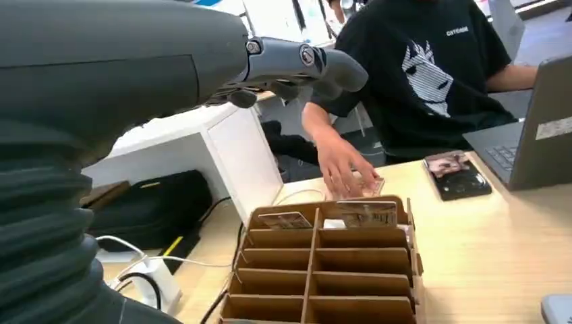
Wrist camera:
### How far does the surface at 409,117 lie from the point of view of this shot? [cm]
84.5 cm

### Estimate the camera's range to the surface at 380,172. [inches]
26.1 in

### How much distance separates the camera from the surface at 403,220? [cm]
32.6 cm

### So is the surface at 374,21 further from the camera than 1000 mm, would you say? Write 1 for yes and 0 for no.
0

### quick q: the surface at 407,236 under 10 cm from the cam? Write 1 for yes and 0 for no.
0

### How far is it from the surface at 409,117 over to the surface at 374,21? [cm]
28.1 cm

